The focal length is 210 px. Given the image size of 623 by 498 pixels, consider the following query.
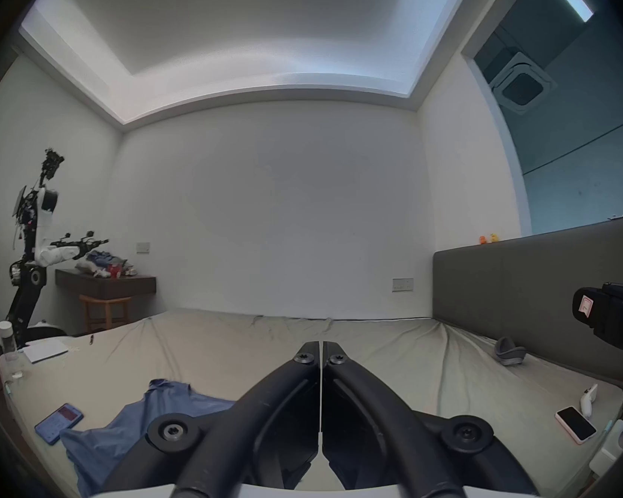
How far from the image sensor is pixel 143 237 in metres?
1.548

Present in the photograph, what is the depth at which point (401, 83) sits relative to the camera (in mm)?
1582

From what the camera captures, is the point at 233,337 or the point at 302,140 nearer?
the point at 233,337

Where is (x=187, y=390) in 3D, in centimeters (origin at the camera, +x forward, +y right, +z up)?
(46.7, -36.9, -41.4)

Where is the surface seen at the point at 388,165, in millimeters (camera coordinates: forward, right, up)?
(1590, 631, 694)

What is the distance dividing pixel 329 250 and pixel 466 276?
36.99 inches

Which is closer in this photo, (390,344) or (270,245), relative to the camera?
(390,344)

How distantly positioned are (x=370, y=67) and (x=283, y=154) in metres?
1.330

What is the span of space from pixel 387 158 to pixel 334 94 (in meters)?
0.775

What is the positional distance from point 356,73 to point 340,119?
2.162 feet

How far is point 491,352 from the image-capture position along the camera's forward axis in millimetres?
629

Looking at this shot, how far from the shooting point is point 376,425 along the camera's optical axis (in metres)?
0.048

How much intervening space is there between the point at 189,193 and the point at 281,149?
2.802ft

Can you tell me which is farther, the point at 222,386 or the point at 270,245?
the point at 270,245

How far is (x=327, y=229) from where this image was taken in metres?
1.539

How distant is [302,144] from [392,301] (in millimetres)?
1431

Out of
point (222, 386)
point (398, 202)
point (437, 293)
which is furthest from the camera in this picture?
point (398, 202)

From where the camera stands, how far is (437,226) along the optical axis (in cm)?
148.2

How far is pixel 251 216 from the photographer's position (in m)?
1.550

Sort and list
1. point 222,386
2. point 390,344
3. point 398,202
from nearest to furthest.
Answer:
point 222,386
point 390,344
point 398,202

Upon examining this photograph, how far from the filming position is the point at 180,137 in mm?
1630

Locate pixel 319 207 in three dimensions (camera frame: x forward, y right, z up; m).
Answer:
(1.555, 0.061, 0.305)

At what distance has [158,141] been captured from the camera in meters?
1.632
